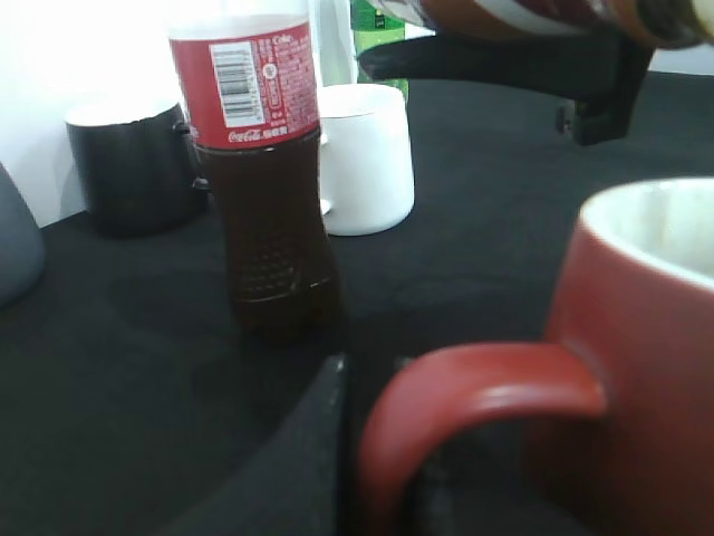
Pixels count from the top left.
How much more depth does the white mug at (363, 156) have than the point at (227, 375)? [m] Round it. 0.09
Is the cola bottle at (262, 180) in front of the black mug at (128, 162), as seen from the camera? Reply YES or NO. YES.
Compute the depth of the point at (271, 137) in camera coordinates. [m] Round it. 0.23
I'm trying to figure out how much farther back the point at (84, 108) is than the point at (387, 365). Any idea? [m] Round it. 0.18
Less than 0.2 metres from the camera: is that where the point at (513, 221) is? Reply YES or NO. NO.
How far from the white mug at (363, 156) is the point at (387, 365)? [m] Round it. 0.15
